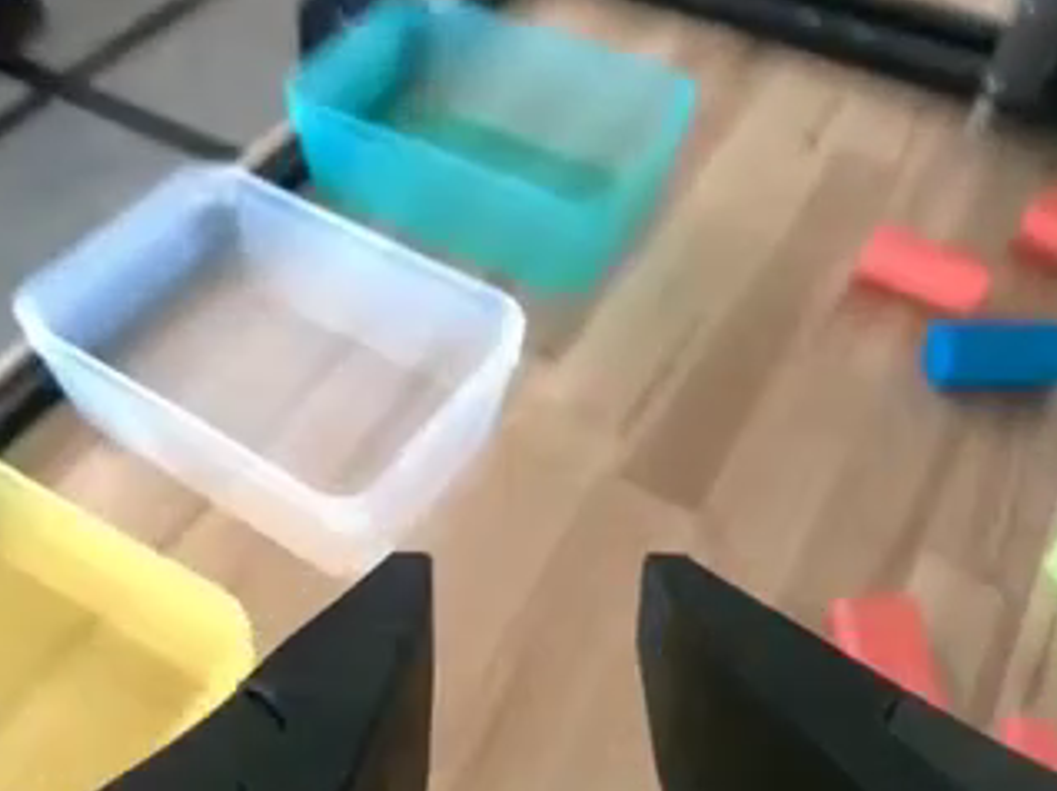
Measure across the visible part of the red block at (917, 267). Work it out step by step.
Real size ≈ 5.9 cm
Opposite edges: (866, 249), (985, 291)
Size in the image = √((985 − 866)² + (291 − 249)²) = 126 px
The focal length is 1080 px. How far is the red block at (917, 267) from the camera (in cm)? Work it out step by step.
Depth = focal length × real size ÷ size in the image = 1080 × 5.9 ÷ 126 = 50.6 cm
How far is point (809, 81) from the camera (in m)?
0.67
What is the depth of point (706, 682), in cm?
8.7
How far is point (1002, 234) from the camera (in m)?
0.57
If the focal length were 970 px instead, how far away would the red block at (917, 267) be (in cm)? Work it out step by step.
Depth = focal length × real size ÷ size in the image = 970 × 5.9 ÷ 126 = 45.4 cm
